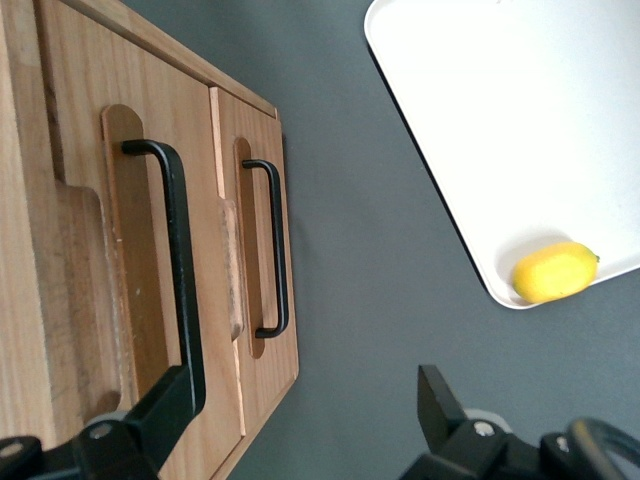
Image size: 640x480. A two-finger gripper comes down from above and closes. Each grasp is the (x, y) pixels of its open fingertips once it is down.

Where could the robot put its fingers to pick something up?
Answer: [[532, 306], [571, 233]]

